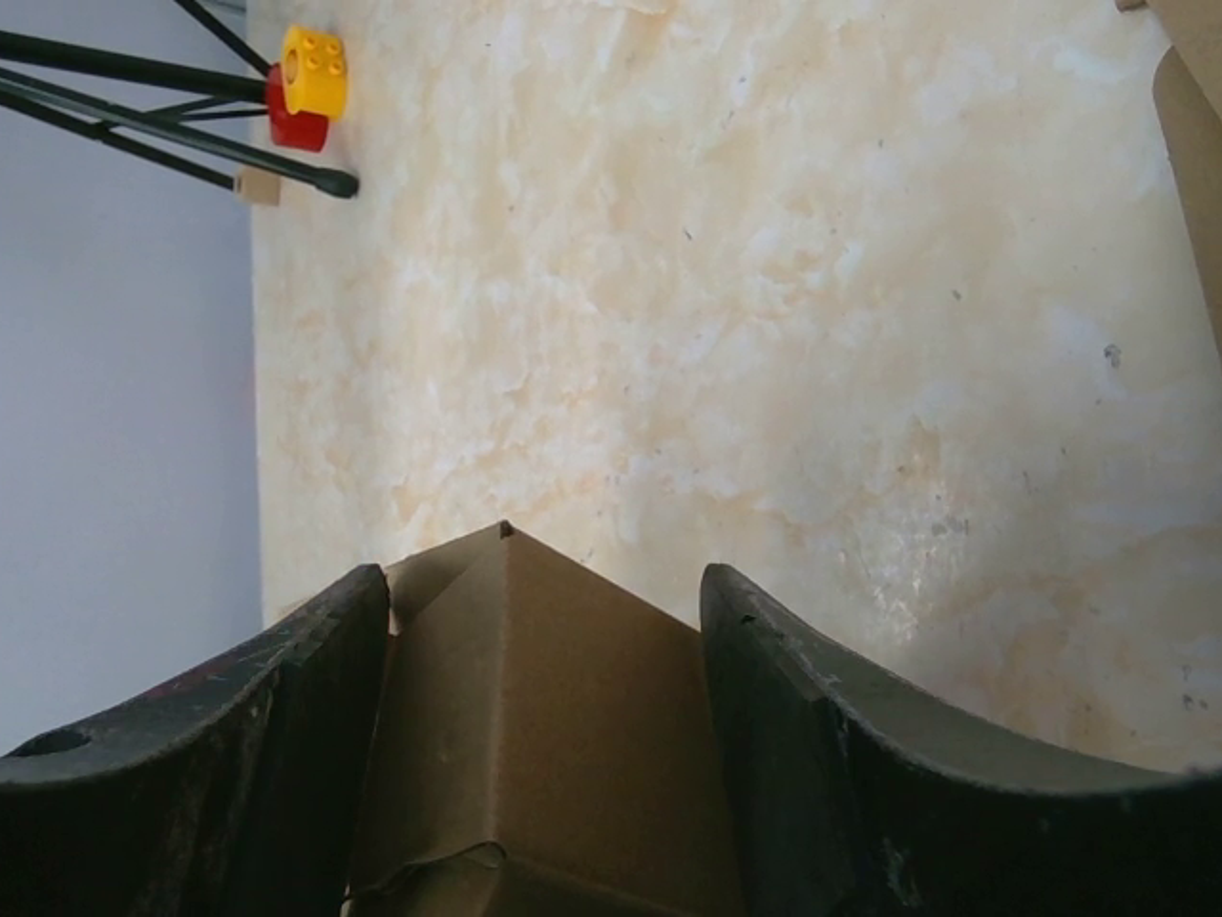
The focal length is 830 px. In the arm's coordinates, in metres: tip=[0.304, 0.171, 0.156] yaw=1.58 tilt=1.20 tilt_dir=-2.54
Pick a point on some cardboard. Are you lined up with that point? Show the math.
Cardboard: at (541, 810)
Spot straight below the gripper: (545, 577)
Gap right in the picture ~ 0.036 m
Gap up in the picture ~ -0.024 m
Picture right, in the arm's axes = (cos(yaw), sin(yaw)) = (cos(1.58), sin(1.58)) = (-0.009, 1.000)
Picture up, in the arm's axes = (-sin(yaw), cos(yaw)) = (-1.000, -0.009)
Move = gap right * picture right + gap up * picture up = 0.036 * (-0.009, 1.000) + (-0.024) * (-1.000, -0.009) = (0.024, 0.036) m
New position = tip + move = (0.304, 0.171) + (0.024, 0.036) = (0.328, 0.207) m
Distance to move = sqrt(0.024**2 + 0.036**2) = 0.043 m
Lined up (within 0.02 m)? 0.043 >= 0.02, so no
